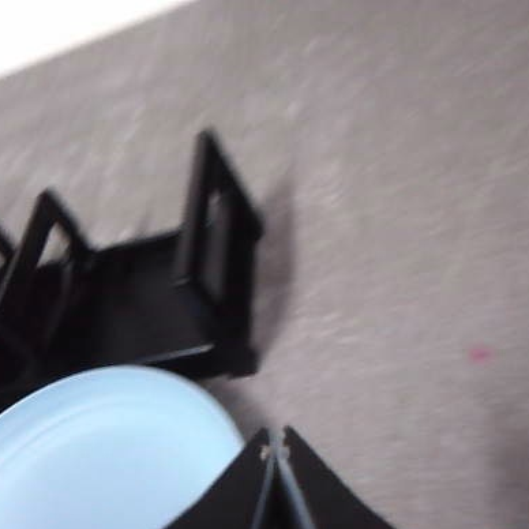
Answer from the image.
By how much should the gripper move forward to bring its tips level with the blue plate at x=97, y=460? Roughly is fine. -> ~17cm.
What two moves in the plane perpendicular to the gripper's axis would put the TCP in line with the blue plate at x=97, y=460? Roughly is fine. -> Left 10cm and down 11cm.
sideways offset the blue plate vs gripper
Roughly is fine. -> Left 10cm.
